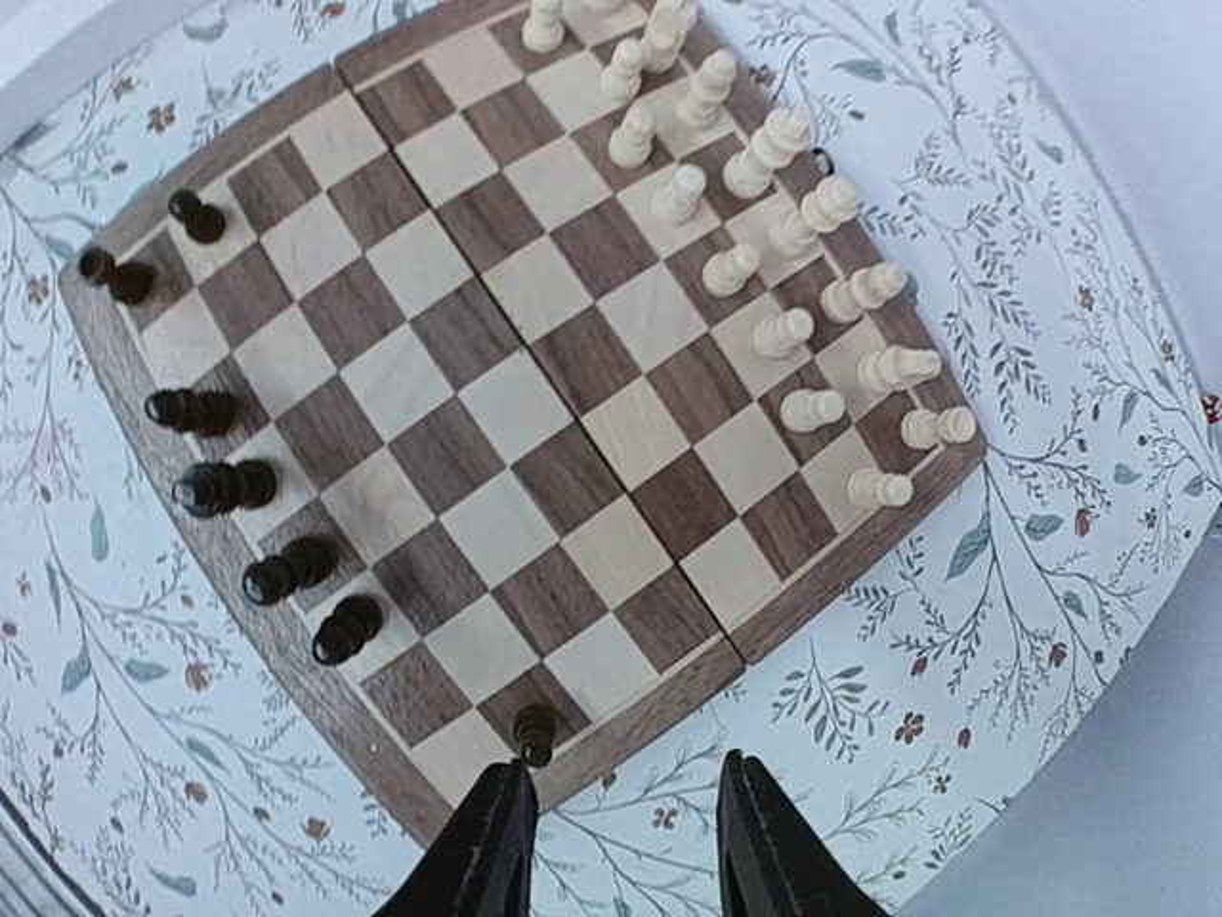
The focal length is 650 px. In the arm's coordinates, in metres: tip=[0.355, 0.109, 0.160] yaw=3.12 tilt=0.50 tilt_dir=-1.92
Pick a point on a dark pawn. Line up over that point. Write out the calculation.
Dark pawn: at (201, 218)
Where the gripper would land: (556, 618)
Gap right in the picture ≈ -0.127 m
Gap up in the picture ≈ 0.140 m
Picture right, in the arm's axes = (cos(yaw), sin(yaw)) = (cos(3.12), sin(3.12)) = (-1.000, 0.022)
Picture up, in the arm's axes = (-sin(yaw), cos(yaw)) = (-0.022, -1.000)
Move = gap right · picture right + gap up · picture up = -0.127 · (-1.000, 0.022) + 0.140 · (-0.022, -1.000) = (0.124, -0.143) m
Goal = tip + move = (0.355, 0.109) + (0.124, -0.143) = (0.479, -0.034) m
Distance to move = √(0.124² + (-0.143)²) = 0.189 m
Lined up to begin with (within 0.02 m)? 0.189 ≥ 0.02, so no
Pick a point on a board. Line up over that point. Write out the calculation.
Board: at (499, 392)
Where the gripper would land: (556, 618)
Gap right in the picture ≈ -0.019 m
Gap up in the picture ≈ 0.078 m
Picture right, in the arm's axes = (cos(yaw), sin(yaw)) = (cos(3.12), sin(3.12)) = (-1.000, 0.022)
Picture up, in the arm's axes = (-sin(yaw), cos(yaw)) = (-0.022, -1.000)
Move = gap right · picture right + gap up · picture up = -0.019 · (-1.000, 0.022) + 0.078 · (-0.022, -1.000) = (0.017, -0.078) m
Goal = tip + move = (0.355, 0.109) + (0.017, -0.078) = (0.372, 0.031) m
Distance to move = √(0.017² + (-0.078)²) = 0.080 m
Lined up to begin with (within 0.02 m)? 0.080 ≥ 0.02, so no
